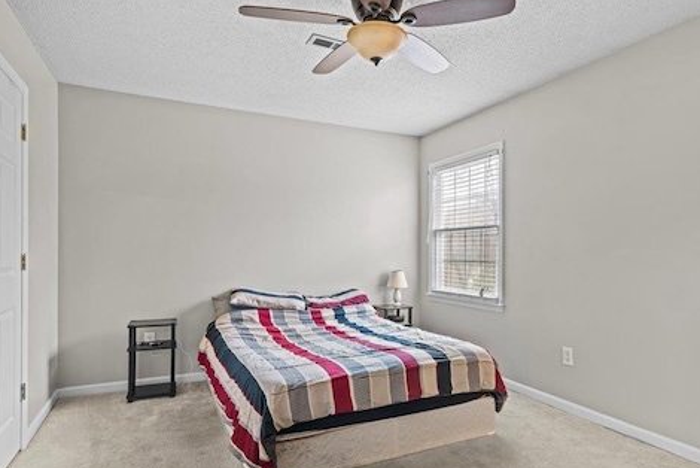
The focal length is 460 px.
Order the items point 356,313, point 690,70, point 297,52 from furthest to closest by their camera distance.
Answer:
point 356,313, point 297,52, point 690,70

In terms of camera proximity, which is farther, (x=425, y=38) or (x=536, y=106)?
(x=536, y=106)

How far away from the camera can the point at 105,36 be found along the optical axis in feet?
10.2

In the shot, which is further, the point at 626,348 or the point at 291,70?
the point at 291,70

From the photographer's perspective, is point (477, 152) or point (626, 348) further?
point (477, 152)

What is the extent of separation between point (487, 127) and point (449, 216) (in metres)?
1.01

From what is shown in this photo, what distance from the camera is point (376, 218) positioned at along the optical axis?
506cm

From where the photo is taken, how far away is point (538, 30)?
9.25ft

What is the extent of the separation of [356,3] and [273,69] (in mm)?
1440

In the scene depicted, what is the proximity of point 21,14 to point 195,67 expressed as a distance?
1030 millimetres

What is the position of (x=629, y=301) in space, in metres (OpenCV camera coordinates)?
(1.87, 0.45, 2.92)

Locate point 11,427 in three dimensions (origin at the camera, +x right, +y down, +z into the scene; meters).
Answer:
(-1.90, 1.09, 2.62)

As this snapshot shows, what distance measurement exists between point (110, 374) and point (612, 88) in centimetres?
453

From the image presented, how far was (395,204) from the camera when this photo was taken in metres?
5.17

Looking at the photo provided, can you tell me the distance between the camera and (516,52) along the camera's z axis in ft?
10.3

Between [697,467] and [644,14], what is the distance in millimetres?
2596

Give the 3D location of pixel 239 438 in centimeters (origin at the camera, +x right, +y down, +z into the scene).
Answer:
(-59, 110, 242)

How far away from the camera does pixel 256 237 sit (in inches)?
178

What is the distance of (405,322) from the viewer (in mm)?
4947

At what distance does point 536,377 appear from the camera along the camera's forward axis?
141 inches

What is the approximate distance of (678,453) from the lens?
2.55 metres

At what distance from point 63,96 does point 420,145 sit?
3.45 metres

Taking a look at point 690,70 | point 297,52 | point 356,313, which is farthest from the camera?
point 356,313
